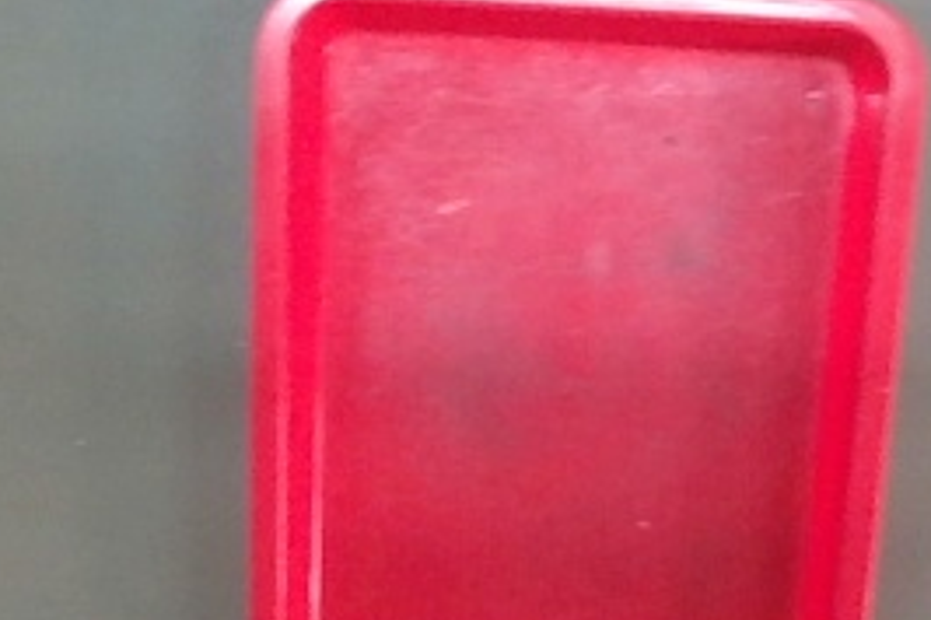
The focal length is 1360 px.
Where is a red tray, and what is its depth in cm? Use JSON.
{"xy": [589, 222], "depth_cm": 57.3}
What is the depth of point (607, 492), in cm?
59.8
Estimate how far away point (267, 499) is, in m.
0.575
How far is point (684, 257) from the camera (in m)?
0.576
